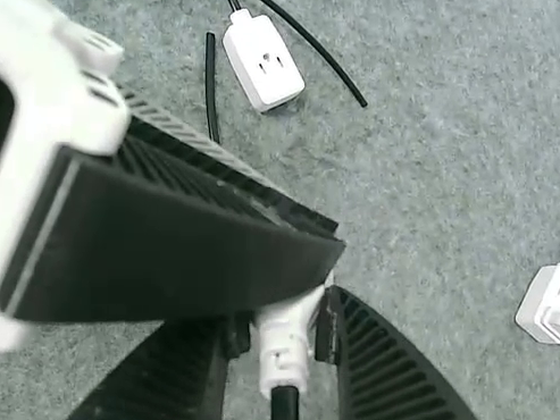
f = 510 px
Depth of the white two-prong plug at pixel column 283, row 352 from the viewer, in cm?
11.7
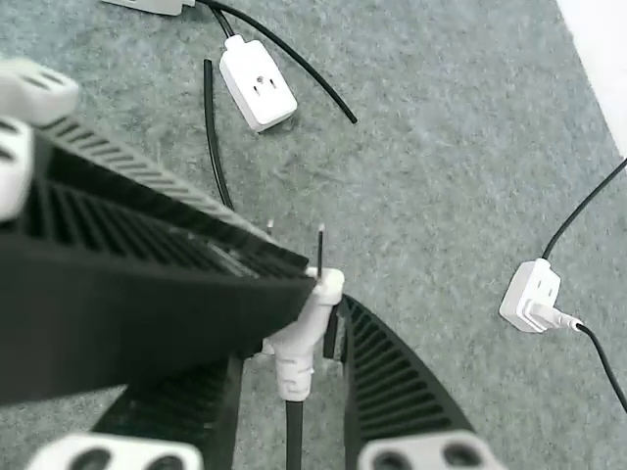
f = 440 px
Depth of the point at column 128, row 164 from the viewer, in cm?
11.1
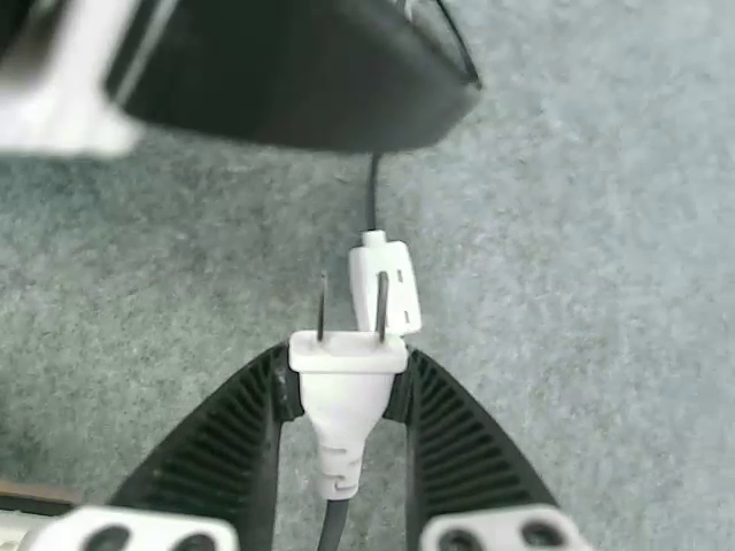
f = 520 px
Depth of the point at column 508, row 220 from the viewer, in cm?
32.5
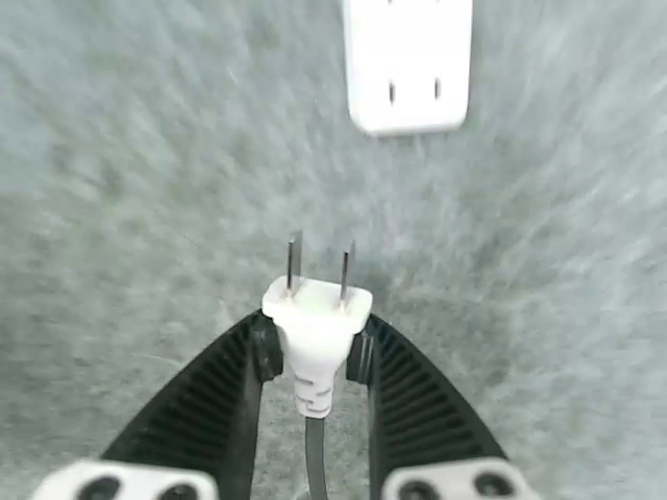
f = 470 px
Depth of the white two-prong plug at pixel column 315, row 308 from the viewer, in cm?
12.6
